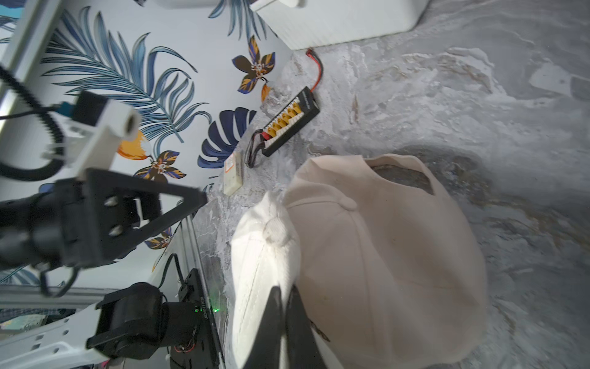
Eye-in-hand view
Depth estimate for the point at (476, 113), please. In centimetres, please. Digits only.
21
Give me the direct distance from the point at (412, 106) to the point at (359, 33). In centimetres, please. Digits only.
17
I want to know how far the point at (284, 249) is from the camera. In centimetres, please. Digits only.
10
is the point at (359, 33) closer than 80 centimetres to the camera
Yes.
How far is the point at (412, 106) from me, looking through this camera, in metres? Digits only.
0.26
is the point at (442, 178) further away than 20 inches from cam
No.
